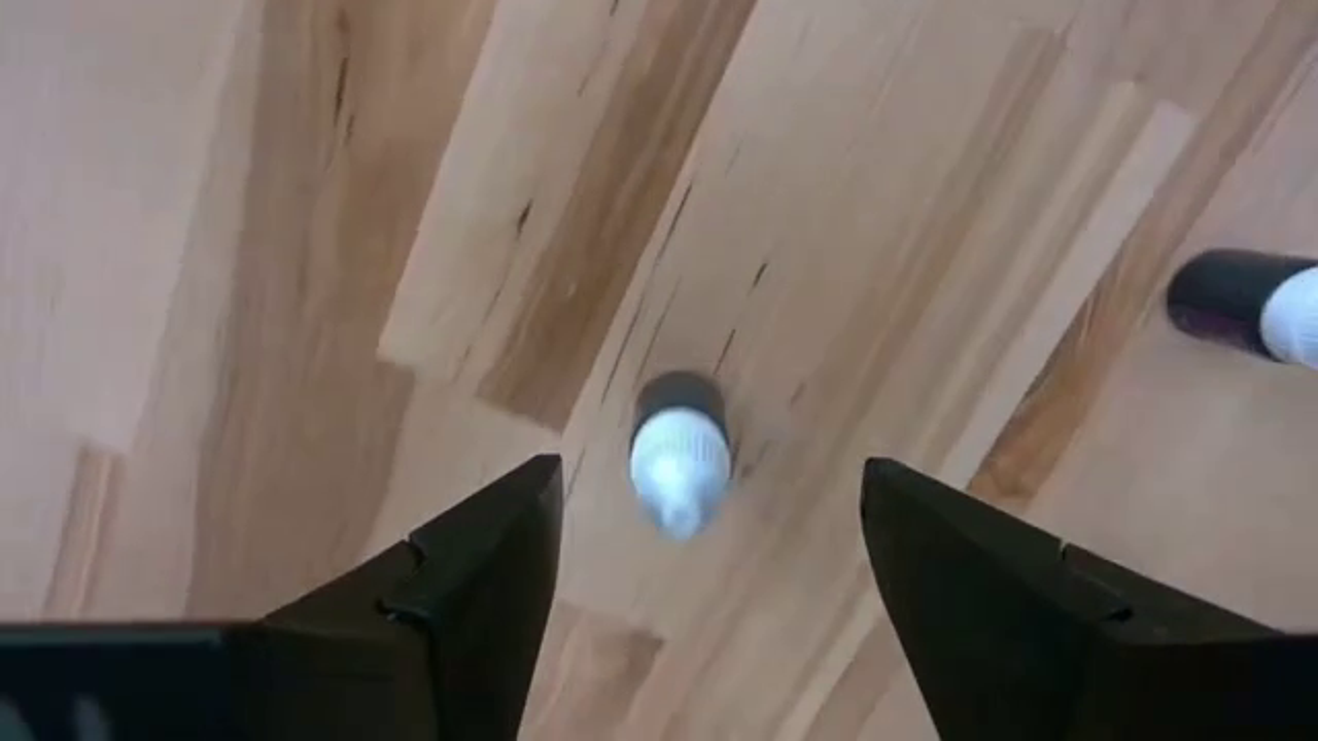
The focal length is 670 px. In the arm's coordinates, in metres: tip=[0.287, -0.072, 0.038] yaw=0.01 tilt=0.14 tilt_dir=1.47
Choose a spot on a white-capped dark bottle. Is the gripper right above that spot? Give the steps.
White-capped dark bottle: pixel (678, 457)
Spot straight below the gripper: (725, 492)
Gap right in the image ≈ -0.008 m
Gap up in the image ≈ 0.005 m
Image right, in the arm's axes = (cos(yaw), sin(yaw)) = (cos(0.01), sin(0.01)) = (1.000, 0.010)
Image up, in the arm's axes = (-sin(yaw), cos(yaw)) = (-0.010, 1.000)
Move = gap right × image right + gap up × image up = -0.008 × (1.000, 0.010) + 0.005 × (-0.010, 1.000) = (-0.008, 0.005) m
Target = tip + move = (0.287, -0.072) + (-0.008, 0.005) = (0.279, -0.067) m
Length of the move = √((-0.008)² + 0.005²) = 0.009 m
Lined up (within 0.02 m)? 0.009 < 0.02, so yes
